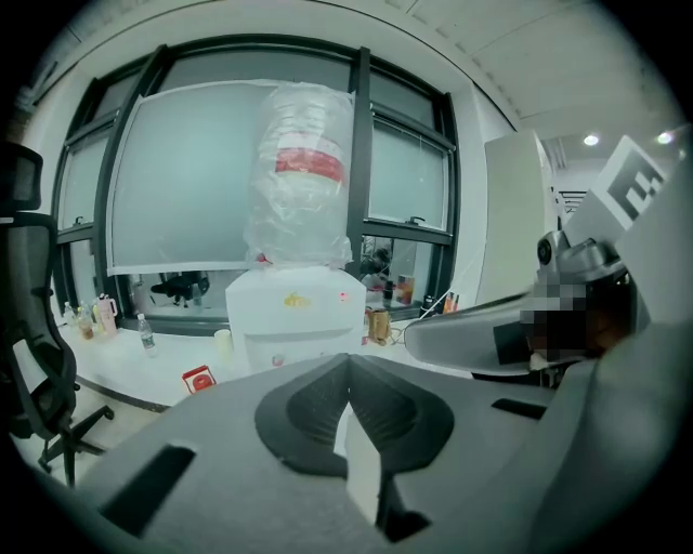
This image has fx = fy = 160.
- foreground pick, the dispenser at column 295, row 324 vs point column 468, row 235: The dispenser at column 295, row 324
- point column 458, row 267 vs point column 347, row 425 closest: Point column 347, row 425
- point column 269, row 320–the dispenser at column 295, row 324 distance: 5.3 centimeters
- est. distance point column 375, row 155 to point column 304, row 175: 87.6 centimeters
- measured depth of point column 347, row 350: 39.9 centimeters
